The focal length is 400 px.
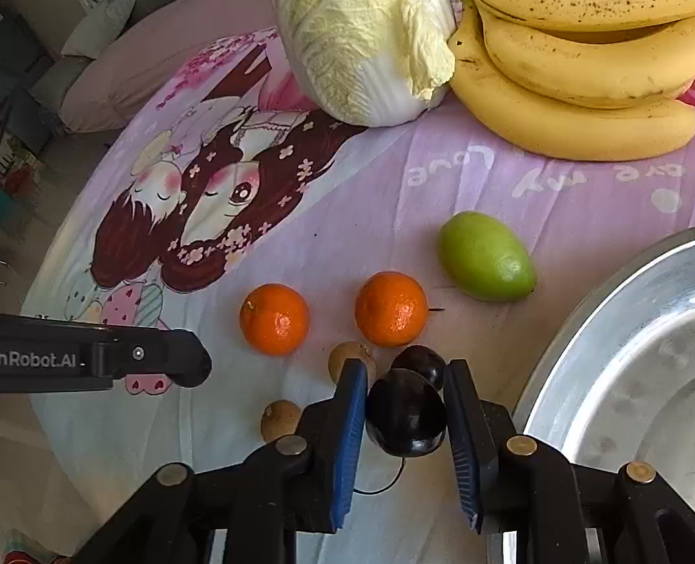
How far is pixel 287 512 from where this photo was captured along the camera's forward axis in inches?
2.62

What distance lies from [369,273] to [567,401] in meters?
0.129

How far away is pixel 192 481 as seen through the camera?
0.072 metres

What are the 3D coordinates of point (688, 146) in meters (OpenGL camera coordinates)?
(0.209, 0.084, -0.168)

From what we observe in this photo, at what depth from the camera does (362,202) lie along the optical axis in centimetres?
25.2

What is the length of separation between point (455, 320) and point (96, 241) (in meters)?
0.404

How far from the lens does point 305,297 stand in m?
0.241

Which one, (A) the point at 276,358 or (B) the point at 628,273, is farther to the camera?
(A) the point at 276,358

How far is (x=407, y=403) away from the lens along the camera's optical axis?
0.365 feet

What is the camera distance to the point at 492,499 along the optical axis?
2.64 inches

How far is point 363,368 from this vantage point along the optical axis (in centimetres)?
12.0

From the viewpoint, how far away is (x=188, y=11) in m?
0.883

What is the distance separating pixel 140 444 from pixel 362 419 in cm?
22.9

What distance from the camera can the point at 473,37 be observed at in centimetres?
20.0

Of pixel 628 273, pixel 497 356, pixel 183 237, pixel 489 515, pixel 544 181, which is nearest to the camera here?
pixel 489 515

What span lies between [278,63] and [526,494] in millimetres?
459

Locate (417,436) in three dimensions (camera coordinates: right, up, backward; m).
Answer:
(0.019, -0.045, -0.108)

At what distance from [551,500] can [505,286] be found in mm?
126

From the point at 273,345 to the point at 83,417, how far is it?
0.238 metres

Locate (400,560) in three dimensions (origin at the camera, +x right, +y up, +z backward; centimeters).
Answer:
(2.0, -13.1, -15.2)

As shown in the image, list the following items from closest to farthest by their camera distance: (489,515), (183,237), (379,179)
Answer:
1. (489,515)
2. (379,179)
3. (183,237)

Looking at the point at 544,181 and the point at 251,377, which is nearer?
the point at 544,181

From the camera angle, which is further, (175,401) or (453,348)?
(175,401)
